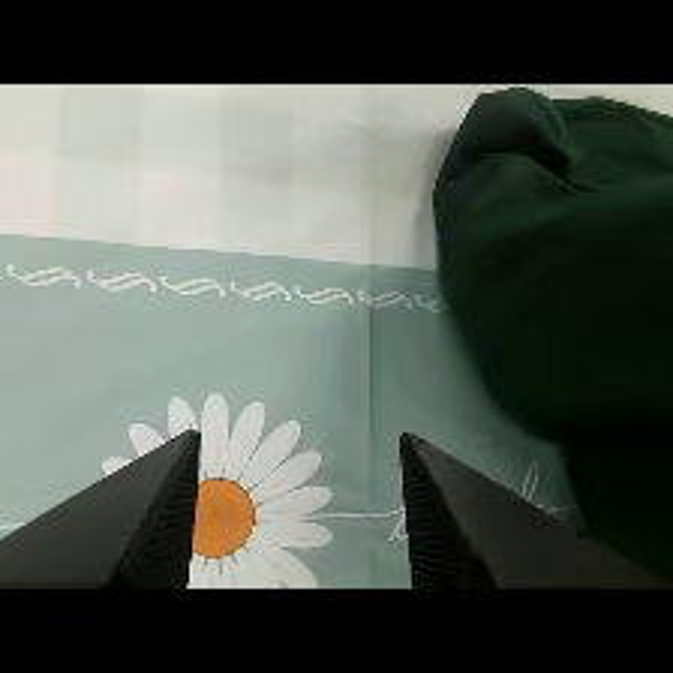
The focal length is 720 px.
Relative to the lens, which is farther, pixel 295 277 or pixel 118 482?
pixel 295 277

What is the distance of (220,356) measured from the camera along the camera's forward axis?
1.184 ft

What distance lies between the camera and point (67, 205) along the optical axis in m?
0.344

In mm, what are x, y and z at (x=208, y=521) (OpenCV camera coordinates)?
(-51, 84, 349)

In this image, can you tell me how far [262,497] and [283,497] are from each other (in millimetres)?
11

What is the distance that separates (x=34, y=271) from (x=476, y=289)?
8.40 inches

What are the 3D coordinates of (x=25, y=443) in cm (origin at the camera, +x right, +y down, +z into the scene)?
(-13.1, 4.3, 32.7)

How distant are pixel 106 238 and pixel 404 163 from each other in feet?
0.554

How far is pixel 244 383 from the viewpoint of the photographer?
0.363 metres

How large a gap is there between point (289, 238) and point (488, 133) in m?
0.124

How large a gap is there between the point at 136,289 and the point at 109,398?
0.054 m

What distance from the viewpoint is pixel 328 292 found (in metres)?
0.383

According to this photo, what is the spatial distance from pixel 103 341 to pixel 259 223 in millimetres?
100

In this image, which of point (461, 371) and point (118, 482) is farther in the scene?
point (461, 371)

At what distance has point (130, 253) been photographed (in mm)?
352

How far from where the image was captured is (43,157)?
34.3cm

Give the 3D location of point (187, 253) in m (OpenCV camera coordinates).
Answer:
(-0.063, -0.047, 0.361)

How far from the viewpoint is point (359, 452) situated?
0.379m

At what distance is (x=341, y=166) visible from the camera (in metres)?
0.393

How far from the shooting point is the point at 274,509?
0.361 m

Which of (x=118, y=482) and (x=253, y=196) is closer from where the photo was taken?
(x=118, y=482)
